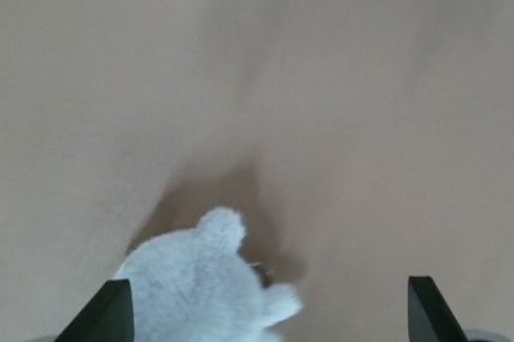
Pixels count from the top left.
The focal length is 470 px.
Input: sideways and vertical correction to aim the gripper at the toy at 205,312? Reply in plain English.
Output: To aim the arm at the toy at 205,312, jog it 33 mm left and 37 mm down.
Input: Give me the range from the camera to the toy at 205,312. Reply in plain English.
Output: The camera is separated from the toy at 205,312 by 214 mm.
